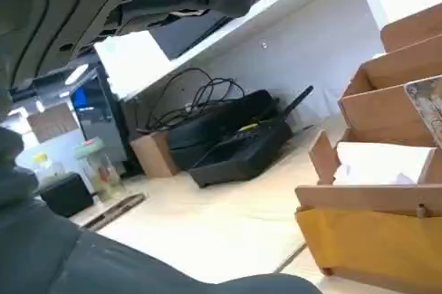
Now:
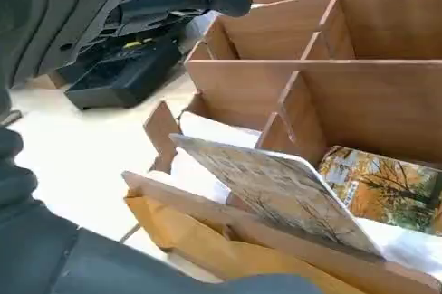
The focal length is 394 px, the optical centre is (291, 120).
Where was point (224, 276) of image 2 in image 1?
[395, 284]
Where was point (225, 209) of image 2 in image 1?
[420, 187]
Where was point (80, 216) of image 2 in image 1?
[227, 260]
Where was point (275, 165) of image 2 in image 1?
out of view
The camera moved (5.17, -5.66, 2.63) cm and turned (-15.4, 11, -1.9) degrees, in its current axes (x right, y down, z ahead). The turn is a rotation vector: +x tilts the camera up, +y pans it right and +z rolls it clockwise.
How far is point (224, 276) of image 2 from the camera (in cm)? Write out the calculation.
In image 1: (395, 284)
Lens distortion: small
Corrected for the turn = (395, 284) rotated by (15.4, -11, 1.9) degrees = (309, 168)
Shift in y = 168 - 276 = -108 px
Pixels from centre = 168 - 120 = 48 px
Depth = (focal length · move down - pixels from centre · move ahead) / shift = (394 · (-5.66) - 48 · 2.63) / (-108) = (-2230.04 - 126.24) / (-108) = -2356.28 / (-108) = 21.8 cm
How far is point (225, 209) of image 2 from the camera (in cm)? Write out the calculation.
In image 1: (420, 187)
Lens distortion: small
Corrected for the turn = (420, 187) rotated by (15.4, -11, 1.9) degrees = (339, 82)
Shift in y = 82 - 209 = -127 px
Pixels from centre = 82 - 120 = -38 px
Depth = (focal length · move down - pixels from centre · move ahead) / shift = (394 · (-5.66) - (-38) · 2.63) / (-127) = (-2230.04 - (-99.94)) / (-127) = -2130.1 / (-127) = 16.8 cm
